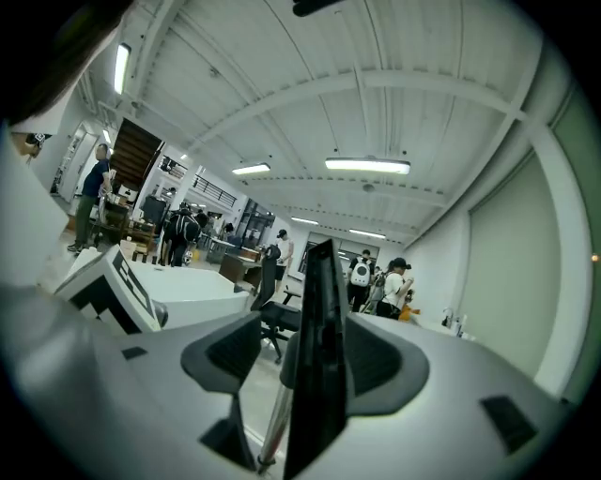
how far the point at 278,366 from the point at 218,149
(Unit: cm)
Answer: Around 420.0 centimetres.
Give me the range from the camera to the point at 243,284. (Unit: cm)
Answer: Around 274.2 centimetres.
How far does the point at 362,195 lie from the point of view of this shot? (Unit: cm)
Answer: Around 310.4 centimetres.
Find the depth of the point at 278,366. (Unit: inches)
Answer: Around 44.0 inches.
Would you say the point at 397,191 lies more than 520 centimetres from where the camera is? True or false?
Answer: False.
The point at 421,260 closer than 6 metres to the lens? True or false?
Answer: True.
